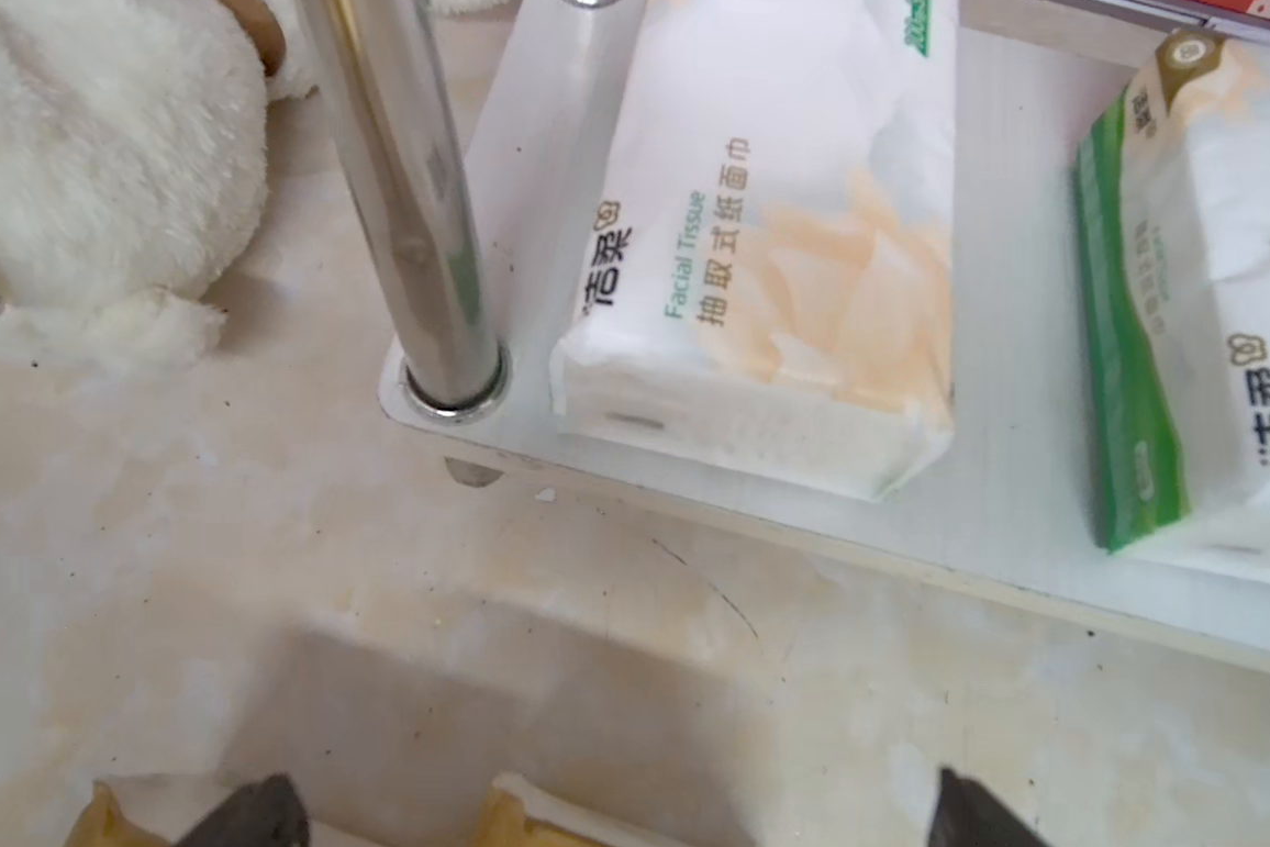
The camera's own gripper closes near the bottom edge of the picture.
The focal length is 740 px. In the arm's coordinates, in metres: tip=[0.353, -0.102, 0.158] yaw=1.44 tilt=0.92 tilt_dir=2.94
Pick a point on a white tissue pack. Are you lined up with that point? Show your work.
White tissue pack: at (757, 342)
Going straight down, the gripper lands at: (570, 802)
Gap right in the image ≈ 0.036 m
Gap up in the image ≈ 0.082 m
Image right, in the arm's axes = (cos(yaw), sin(yaw)) = (cos(1.44), sin(1.44)) = (0.130, 0.991)
Image up, in the arm's axes = (-sin(yaw), cos(yaw)) = (-0.991, 0.130)
Move = gap right * image right + gap up * image up = 0.036 * (0.130, 0.991) + 0.082 * (-0.991, 0.130) = (-0.077, 0.046) m
Goal = tip + move = (0.353, -0.102) + (-0.077, 0.046) = (0.276, -0.056) m
Distance to move = sqrt((-0.077)^2 + 0.046^2) = 0.090 m
Lined up (within 0.02 m)? 0.090 >= 0.02, so no
